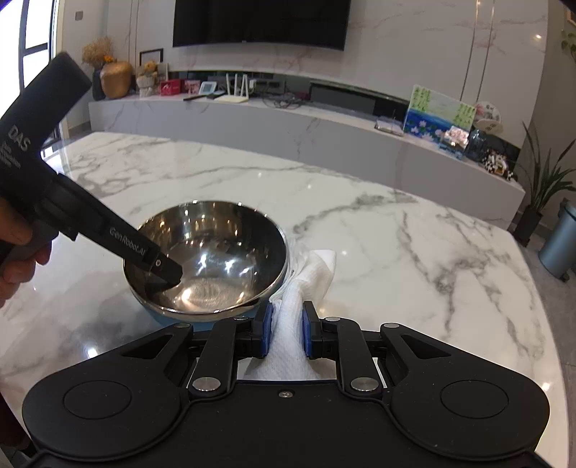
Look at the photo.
Query: Is the long low marble cabinet at 288,133 farther from the camera than the point at 180,83, or is it the other way around?
[A] the long low marble cabinet at 288,133
[B] the point at 180,83
Result: B
Query: Which of the two, the point at 511,198 or the crumpled white paper towel at 313,266, is further from the camera?
[A] the crumpled white paper towel at 313,266
[B] the point at 511,198
Result: B
Query: Which has the lower depth value, the marble tabletop at 396,252 or the point at 327,339?
[A] the marble tabletop at 396,252
[B] the point at 327,339
Result: B
Query: Which of the point at 401,317 or the point at 178,331 is the shorter distance from the camera?
[A] the point at 401,317
[B] the point at 178,331
Result: B
